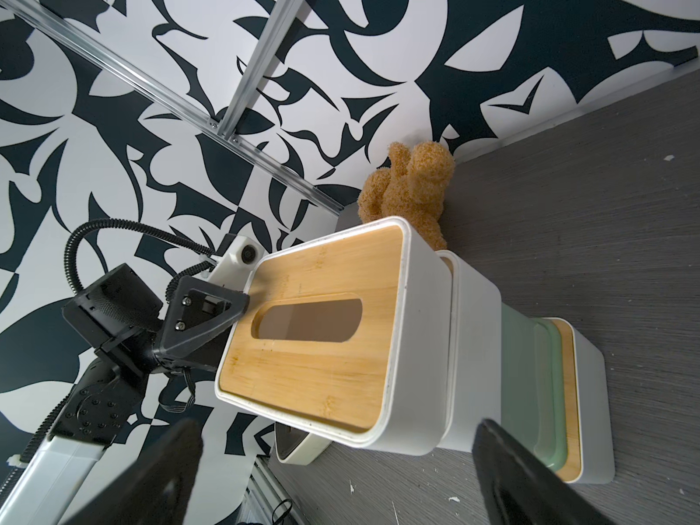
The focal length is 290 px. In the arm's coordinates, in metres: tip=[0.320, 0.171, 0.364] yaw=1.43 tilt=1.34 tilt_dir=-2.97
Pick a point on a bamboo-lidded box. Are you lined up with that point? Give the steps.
Bamboo-lidded box: pixel (334, 363)
Going straight down, the gripper lands at: (659, 506)
Gap right in the picture ≈ -0.055 m
Gap up in the picture ≈ 0.052 m
Picture right, in the arm's axes = (cos(yaw), sin(yaw)) = (cos(1.43), sin(1.43)) = (0.140, 0.990)
Picture up, in the arm's axes = (-sin(yaw), cos(yaw)) = (-0.990, 0.140)
Move = gap right × picture right + gap up × picture up = -0.055 × (0.140, 0.990) + 0.052 × (-0.990, 0.140) = (-0.059, -0.047) m
Goal = tip + move = (0.320, 0.171) + (-0.059, -0.047) = (0.261, 0.124) m
Length of the move = √((-0.059)² + (-0.047)²) = 0.075 m
Lined up (within 0.02 m)? 0.075 ≥ 0.02, so no
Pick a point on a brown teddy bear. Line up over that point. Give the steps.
Brown teddy bear: pixel (427, 165)
Going straight down, the gripper lands at: (659, 506)
Gap right in the picture ≈ -0.028 m
Gap up in the picture ≈ 0.378 m
Picture right, in the arm's axes = (cos(yaw), sin(yaw)) = (cos(1.43), sin(1.43)) = (0.140, 0.990)
Picture up, in the arm's axes = (-sin(yaw), cos(yaw)) = (-0.990, 0.140)
Move = gap right × picture right + gap up × picture up = -0.028 × (0.140, 0.990) + 0.378 × (-0.990, 0.140) = (-0.378, 0.025) m
Goal = tip + move = (0.320, 0.171) + (-0.378, 0.025) = (-0.058, 0.196) m
Length of the move = √((-0.378)² + 0.025²) = 0.379 m
Lined up to begin with (within 0.02 m)? 0.379 ≥ 0.02, so no
